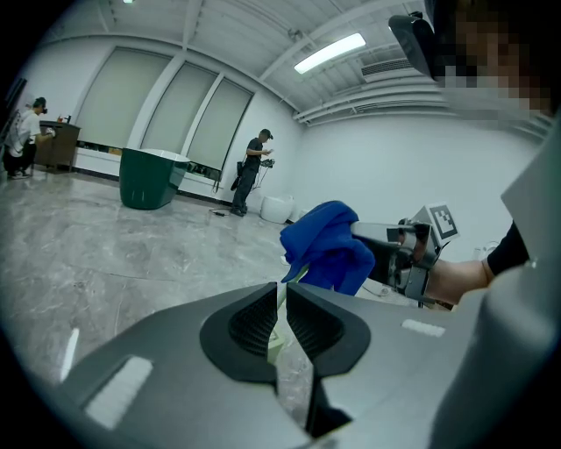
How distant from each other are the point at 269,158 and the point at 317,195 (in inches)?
52.85

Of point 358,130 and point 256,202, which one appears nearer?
point 358,130

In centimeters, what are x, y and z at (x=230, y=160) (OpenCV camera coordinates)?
(-102.1, -119.1, 232.5)

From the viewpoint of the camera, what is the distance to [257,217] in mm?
2386

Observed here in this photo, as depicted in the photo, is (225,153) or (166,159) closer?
(166,159)

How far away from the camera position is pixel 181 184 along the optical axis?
193.2cm

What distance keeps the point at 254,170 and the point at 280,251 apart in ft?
4.692

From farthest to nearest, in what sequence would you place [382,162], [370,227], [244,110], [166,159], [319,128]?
[319,128]
[244,110]
[382,162]
[166,159]
[370,227]

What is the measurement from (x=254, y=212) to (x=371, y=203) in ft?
7.340

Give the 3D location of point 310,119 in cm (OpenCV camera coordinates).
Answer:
(68.2, -250.6, 274.7)

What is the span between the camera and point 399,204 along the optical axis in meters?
1.409

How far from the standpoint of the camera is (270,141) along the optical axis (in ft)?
8.666

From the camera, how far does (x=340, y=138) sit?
218.2cm

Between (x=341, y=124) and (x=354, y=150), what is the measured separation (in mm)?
743

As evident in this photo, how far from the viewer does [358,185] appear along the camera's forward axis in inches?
73.92

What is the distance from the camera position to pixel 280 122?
102.70 inches

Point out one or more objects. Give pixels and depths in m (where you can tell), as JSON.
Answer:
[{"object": "cloth", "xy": [324, 250]}, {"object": "brush", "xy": [275, 341]}, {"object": "person", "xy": [253, 171], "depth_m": 2.012}, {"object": "green bin", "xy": [151, 179]}]

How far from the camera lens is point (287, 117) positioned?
105.08 inches
